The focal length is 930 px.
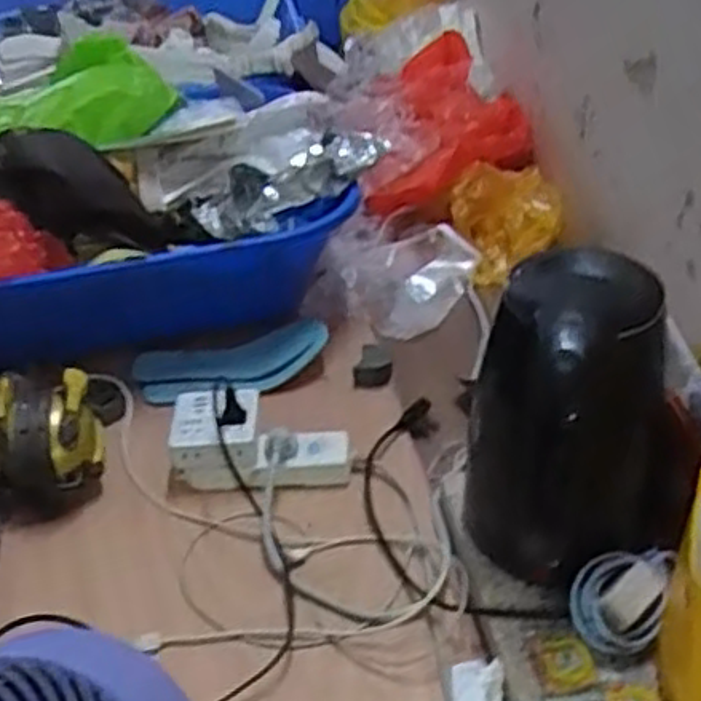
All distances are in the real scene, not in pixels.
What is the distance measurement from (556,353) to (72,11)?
125.5 cm

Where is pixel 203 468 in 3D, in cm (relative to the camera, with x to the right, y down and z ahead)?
(-14.5, 11.7, 90.9)

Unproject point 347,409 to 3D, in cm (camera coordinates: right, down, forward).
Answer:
(-0.4, 6.6, 103.8)

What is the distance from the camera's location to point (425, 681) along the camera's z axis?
0.734 metres

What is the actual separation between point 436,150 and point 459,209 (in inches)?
4.11

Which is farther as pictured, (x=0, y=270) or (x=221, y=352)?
(x=221, y=352)

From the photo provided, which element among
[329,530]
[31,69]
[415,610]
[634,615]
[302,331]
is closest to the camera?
[634,615]

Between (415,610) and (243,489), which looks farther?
(243,489)

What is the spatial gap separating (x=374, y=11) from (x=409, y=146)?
1.891 ft

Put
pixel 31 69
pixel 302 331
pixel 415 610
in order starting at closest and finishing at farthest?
pixel 415 610, pixel 302 331, pixel 31 69

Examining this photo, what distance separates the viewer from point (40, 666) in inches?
19.29

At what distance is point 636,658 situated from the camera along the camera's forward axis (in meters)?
0.705

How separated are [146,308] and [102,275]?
0.096 metres

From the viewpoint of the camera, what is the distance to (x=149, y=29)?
1669 mm

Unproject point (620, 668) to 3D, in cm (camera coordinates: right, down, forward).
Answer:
(20.3, 23.9, 70.0)

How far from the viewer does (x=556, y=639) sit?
71.8cm

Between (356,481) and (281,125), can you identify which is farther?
(281,125)

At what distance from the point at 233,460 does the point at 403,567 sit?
195mm

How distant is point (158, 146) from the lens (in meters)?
1.123

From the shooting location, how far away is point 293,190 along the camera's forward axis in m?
1.020

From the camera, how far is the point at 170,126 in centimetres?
123.2

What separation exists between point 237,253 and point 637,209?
1.515ft

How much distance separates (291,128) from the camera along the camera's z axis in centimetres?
118.1
